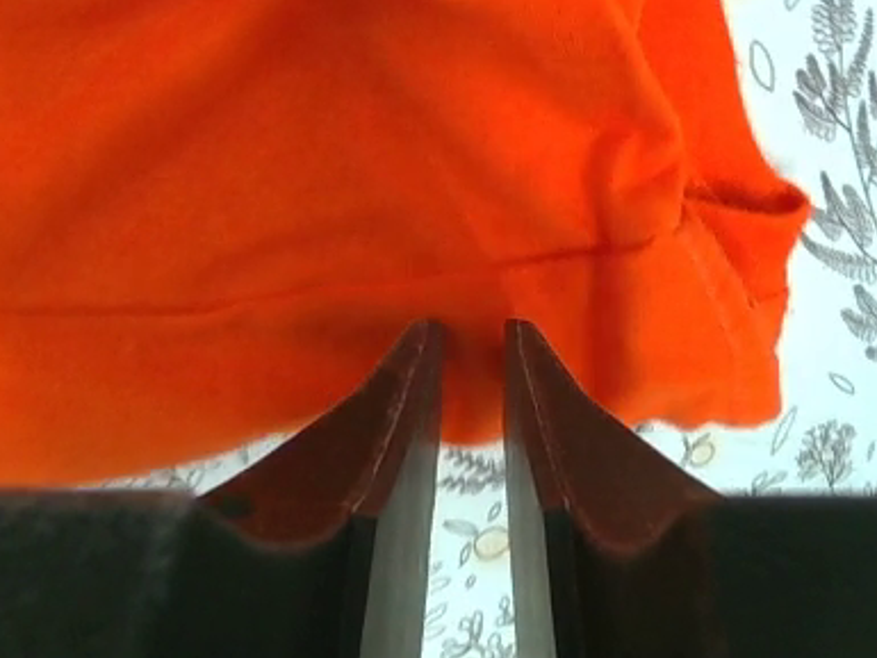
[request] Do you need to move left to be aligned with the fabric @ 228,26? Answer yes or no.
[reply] yes
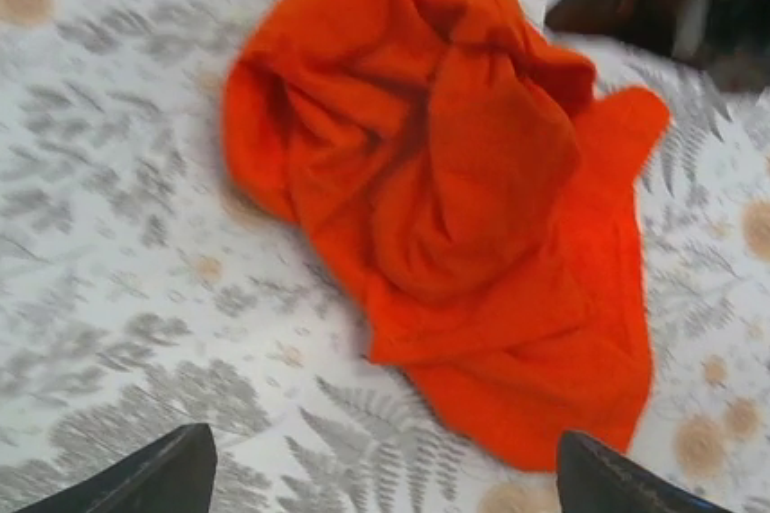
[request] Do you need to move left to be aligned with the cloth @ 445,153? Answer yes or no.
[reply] no
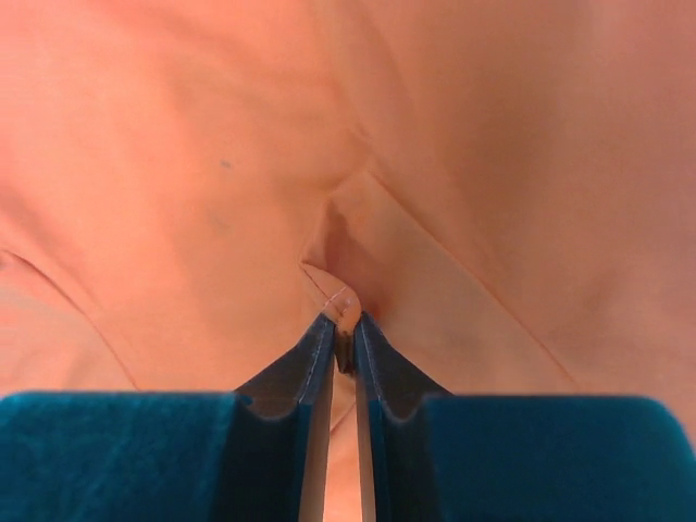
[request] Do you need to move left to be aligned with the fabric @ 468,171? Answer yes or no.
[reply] no
